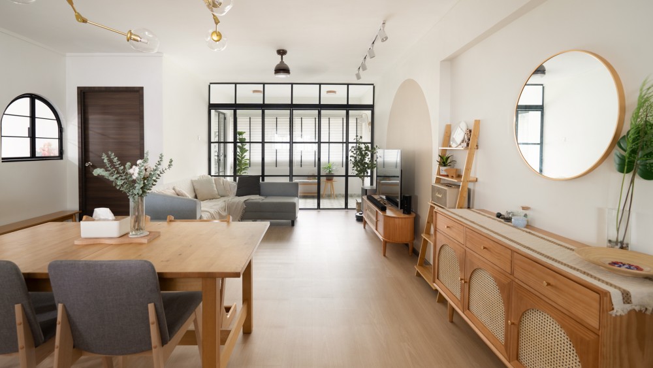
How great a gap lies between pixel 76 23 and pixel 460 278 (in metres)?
5.04

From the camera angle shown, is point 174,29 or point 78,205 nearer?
point 174,29

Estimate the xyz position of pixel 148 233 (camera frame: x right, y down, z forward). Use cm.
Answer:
(-115, 32, 237)

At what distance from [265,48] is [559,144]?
13.8ft

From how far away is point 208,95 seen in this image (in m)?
8.04

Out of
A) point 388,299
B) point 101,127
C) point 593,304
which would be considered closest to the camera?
point 593,304

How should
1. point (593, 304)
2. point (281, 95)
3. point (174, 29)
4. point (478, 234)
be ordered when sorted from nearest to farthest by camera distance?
point (593, 304) → point (478, 234) → point (174, 29) → point (281, 95)

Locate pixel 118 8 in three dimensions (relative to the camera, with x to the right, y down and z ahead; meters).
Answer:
(-2.21, -1.86, 3.90)

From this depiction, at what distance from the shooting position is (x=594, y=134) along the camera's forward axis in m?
2.03

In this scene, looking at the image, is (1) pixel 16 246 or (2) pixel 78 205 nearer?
(1) pixel 16 246

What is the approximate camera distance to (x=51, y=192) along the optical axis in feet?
18.0

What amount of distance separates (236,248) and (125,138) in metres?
4.62

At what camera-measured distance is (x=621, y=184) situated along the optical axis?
1.80 m

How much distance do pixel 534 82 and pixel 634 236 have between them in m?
1.22

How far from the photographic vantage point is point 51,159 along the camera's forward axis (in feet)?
18.0

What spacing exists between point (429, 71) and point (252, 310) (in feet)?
11.2

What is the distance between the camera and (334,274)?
13.3 feet

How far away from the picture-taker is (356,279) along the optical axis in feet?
12.8

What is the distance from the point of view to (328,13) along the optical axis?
396 cm

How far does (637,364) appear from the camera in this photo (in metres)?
1.44

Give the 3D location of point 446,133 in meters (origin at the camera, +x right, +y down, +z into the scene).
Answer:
(1.30, -0.55, 3.98)

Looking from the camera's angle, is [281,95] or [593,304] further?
[281,95]

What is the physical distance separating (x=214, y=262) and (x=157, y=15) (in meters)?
3.41
